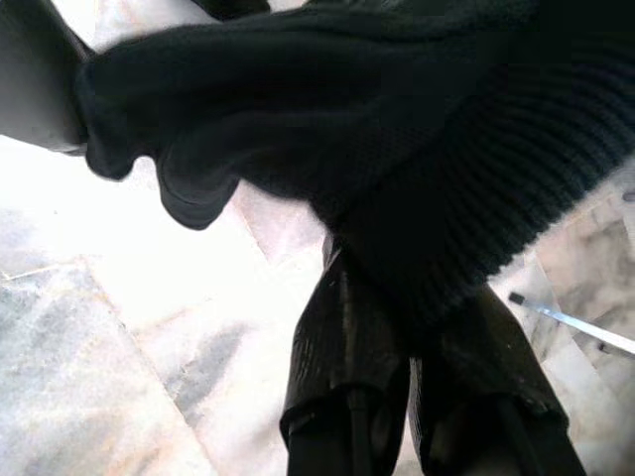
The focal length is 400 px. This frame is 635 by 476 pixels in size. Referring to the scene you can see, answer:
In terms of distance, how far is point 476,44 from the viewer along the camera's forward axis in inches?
2.63

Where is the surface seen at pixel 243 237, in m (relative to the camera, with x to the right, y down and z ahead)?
(-0.132, 0.006, 0.714)

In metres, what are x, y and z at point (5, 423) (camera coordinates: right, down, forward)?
(-0.506, 0.307, 0.649)

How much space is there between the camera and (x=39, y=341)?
64.6 centimetres

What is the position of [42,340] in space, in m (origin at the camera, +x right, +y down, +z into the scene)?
(-0.448, 0.173, 0.647)

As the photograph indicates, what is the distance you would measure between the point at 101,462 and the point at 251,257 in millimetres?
448

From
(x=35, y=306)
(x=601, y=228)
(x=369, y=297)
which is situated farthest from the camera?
(x=601, y=228)

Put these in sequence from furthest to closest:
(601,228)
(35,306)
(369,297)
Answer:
(601,228) → (35,306) → (369,297)

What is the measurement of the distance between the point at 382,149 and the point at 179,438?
2.743 feet

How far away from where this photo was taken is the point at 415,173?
66 mm

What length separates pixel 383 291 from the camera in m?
0.061

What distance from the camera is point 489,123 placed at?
0.062 meters

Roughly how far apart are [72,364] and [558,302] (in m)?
1.095

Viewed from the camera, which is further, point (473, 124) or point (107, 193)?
point (107, 193)

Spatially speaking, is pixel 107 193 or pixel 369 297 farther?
pixel 107 193

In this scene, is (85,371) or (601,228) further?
(601,228)

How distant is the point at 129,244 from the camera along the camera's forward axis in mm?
662

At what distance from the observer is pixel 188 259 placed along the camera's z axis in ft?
2.274

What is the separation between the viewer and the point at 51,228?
624 mm

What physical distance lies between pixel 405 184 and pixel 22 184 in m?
0.706

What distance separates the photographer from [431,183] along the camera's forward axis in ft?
0.208

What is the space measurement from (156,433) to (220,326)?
232mm

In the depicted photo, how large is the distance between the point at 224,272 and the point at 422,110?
0.679 m
